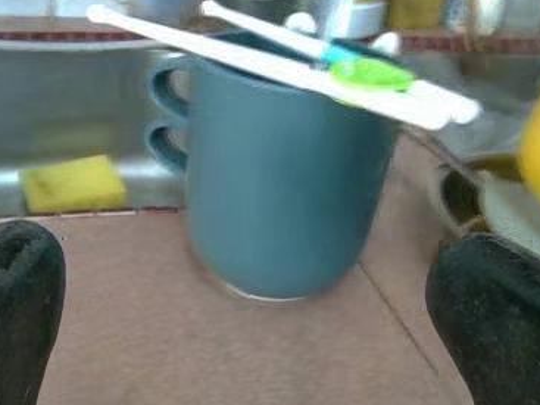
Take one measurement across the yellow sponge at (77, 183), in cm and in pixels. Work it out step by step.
Physical size ≈ 9.7 cm
Opposite edges: (22, 187), (121, 181)
Apparent size = sqrt((121 - 22)^2 + (187 - 181)^2) = 99 px
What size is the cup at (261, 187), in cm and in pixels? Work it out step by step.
Physical size ≈ 10.4 cm
Opposite edges: (152, 153), (371, 222)
Apparent size = sqrt((371 - 152)^2 + (222 - 153)^2) = 230 px
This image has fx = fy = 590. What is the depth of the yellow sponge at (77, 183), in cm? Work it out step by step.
Distance from the camera = focal length * physical size / apparent size = 590 * 9.7 / 99 = 57.8 cm
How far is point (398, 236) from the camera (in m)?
0.30
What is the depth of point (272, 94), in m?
0.20
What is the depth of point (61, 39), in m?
0.57
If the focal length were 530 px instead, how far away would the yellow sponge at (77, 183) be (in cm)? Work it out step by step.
Distance from the camera = focal length * physical size / apparent size = 530 * 9.7 / 99 = 51.9 cm
